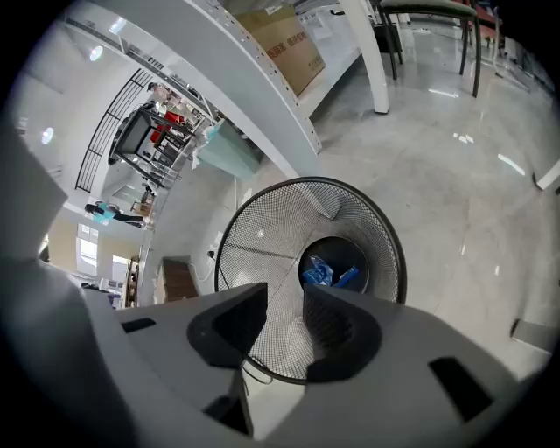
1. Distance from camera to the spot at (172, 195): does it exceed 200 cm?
no
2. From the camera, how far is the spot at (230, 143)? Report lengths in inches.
about 20.7 in
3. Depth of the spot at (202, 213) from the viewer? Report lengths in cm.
about 84.4 cm
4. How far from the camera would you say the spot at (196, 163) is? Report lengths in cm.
about 53.1 cm
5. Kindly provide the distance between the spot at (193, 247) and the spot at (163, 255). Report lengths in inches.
about 9.1 in
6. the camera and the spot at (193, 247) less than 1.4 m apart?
yes
